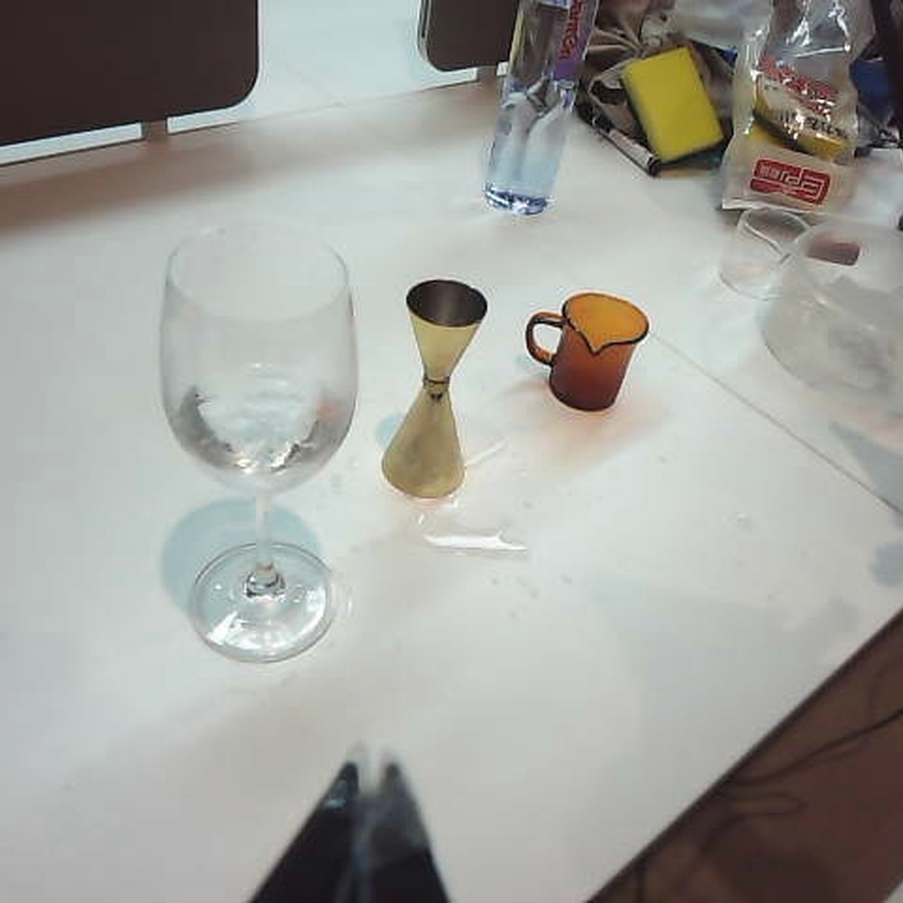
### In normalised coordinates running from -1 at the left edge to +1 at the right edge, is the amber cup's horizontal coordinate negative or positive?
positive

### After turning this image 90 degrees to the left, is the amber cup in the top or bottom half?
top

### To stretch a string straight from the camera to one object, which needs the longer string, the amber cup or the yellow sponge?
the yellow sponge

### Would a camera move just long enough to touch the yellow sponge be too short to touch the amber cup?
no

